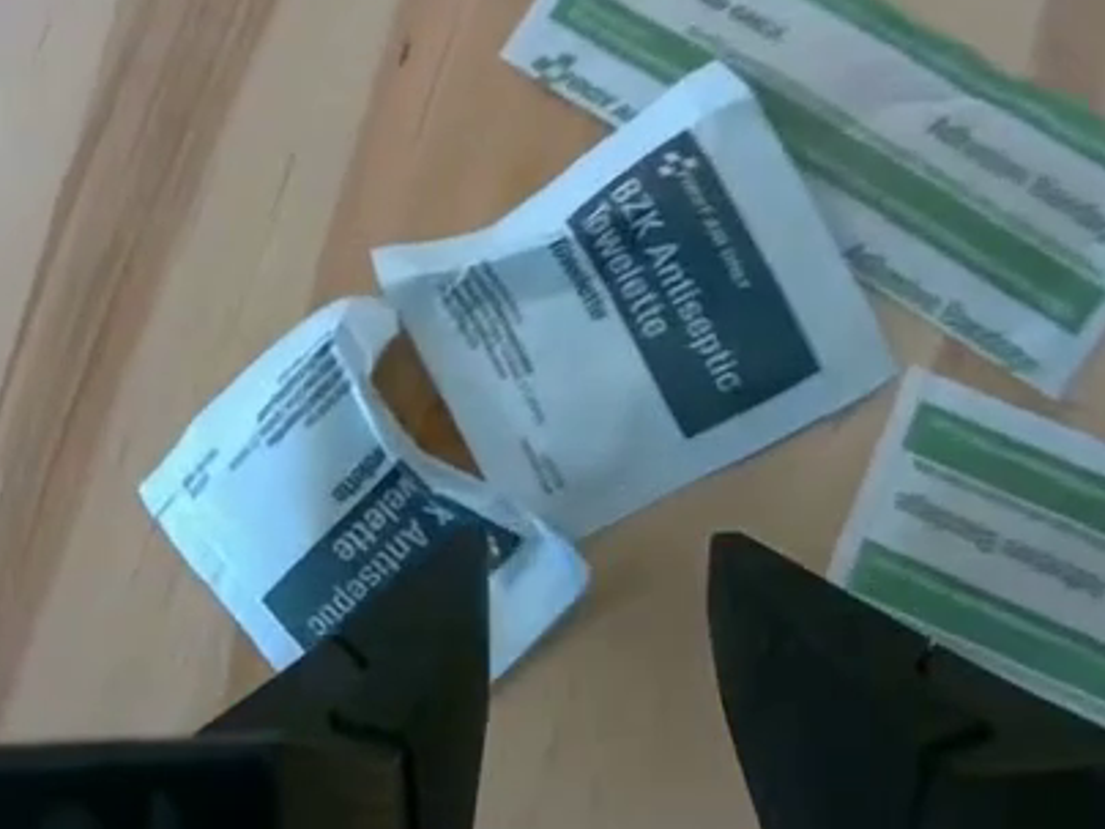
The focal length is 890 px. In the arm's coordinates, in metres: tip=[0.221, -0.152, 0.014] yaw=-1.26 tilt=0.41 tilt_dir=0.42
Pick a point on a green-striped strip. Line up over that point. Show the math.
Green-striped strip: at (906, 584)
Spot straight below the gripper: (605, 557)
Gap right in the image ≈ 0.039 m
Gap up in the image ≈ -0.003 m
Image right, in the arm's axes = (cos(yaw), sin(yaw)) = (cos(-1.26), sin(-1.26)) = (0.306, -0.952)
Image up, in the arm's axes = (-sin(yaw), cos(yaw)) = (0.952, 0.306)
Move = gap right × image right + gap up × image up = 0.039 × (0.306, -0.952) + (-0.003) × (0.952, 0.306) = (0.009, -0.038) m
Goal = tip + move = (0.221, -0.152) + (0.009, -0.038) = (0.230, -0.190) m
Distance to move = √(0.009² + (-0.038)²) = 0.039 m
Lined up before the move (within 0.02 m)? 0.039 ≥ 0.02, so no
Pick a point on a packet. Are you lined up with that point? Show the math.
Packet: at (296, 499)
Spot straight below the gripper: (605, 557)
Gap right in the image ≈ -0.044 m
Gap up in the image ≈ 0.008 m
Image right, in the arm's axes = (cos(yaw), sin(yaw)) = (cos(-1.26), sin(-1.26)) = (0.306, -0.952)
Image up, in the arm's axes = (-sin(yaw), cos(yaw)) = (0.952, 0.306)
Move = gap right × image right + gap up × image up = -0.044 × (0.306, -0.952) + 0.008 × (0.952, 0.306) = (-0.006, 0.044) m
Goal = tip + move = (0.221, -0.152) + (-0.006, 0.044) = (0.215, -0.108) m
Distance to move = √((-0.006)² + 0.044²) = 0.044 m
Lined up (within 0.02 m)? 0.044 ≥ 0.02, so no
